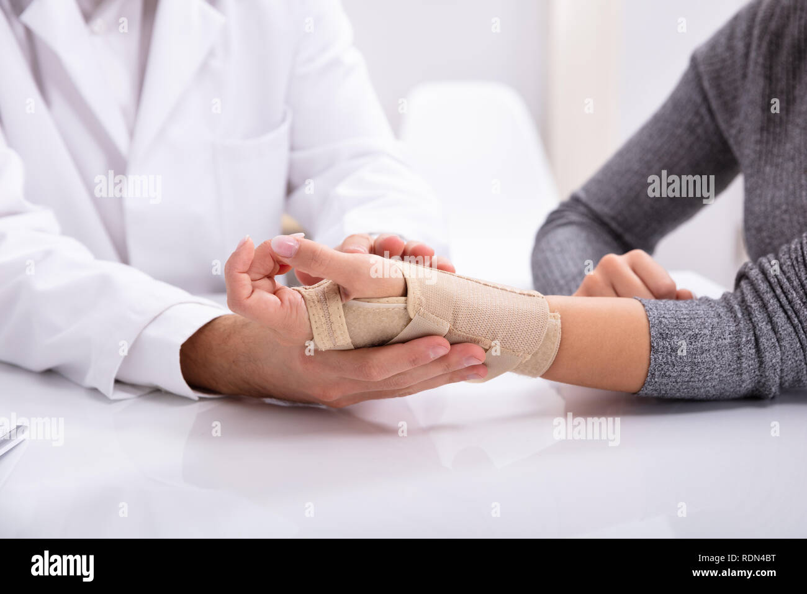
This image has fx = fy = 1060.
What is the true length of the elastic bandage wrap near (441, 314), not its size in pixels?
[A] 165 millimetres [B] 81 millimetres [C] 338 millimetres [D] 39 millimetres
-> A
